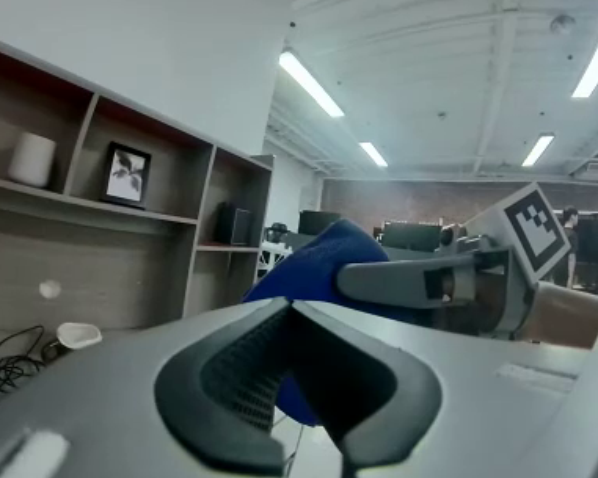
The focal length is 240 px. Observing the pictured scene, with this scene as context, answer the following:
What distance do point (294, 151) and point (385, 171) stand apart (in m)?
2.225

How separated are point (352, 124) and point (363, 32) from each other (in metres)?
1.858

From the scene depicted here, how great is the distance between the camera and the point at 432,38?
1.564 metres

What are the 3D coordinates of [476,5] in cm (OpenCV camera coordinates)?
(150.3, -177.2, 106.9)

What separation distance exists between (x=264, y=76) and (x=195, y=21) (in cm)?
38.4

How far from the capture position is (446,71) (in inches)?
76.87

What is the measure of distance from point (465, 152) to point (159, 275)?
4.994 metres

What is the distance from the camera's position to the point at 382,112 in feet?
9.851

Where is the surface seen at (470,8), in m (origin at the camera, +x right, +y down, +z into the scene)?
(1.465, -1.772, 1.116)

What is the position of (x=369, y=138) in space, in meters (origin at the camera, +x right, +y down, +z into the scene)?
(1.298, -1.766, 3.907)

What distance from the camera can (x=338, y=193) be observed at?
5.743 meters

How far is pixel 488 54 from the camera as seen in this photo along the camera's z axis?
1.537 metres

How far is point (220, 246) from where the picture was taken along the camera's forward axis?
65.6cm

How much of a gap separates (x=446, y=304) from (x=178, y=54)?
2.874ft

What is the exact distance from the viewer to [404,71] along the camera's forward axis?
210.0 centimetres

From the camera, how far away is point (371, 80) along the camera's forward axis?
2367mm

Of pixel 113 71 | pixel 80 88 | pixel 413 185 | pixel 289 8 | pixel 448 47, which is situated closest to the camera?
pixel 80 88

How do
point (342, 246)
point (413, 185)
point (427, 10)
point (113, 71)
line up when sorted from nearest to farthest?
point (342, 246) < point (113, 71) < point (427, 10) < point (413, 185)

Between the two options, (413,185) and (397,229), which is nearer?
(397,229)

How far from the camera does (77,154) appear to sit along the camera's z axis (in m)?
0.312

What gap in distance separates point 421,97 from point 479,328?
10.942 feet

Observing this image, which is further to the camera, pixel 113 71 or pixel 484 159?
pixel 484 159

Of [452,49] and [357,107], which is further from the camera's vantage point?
[357,107]
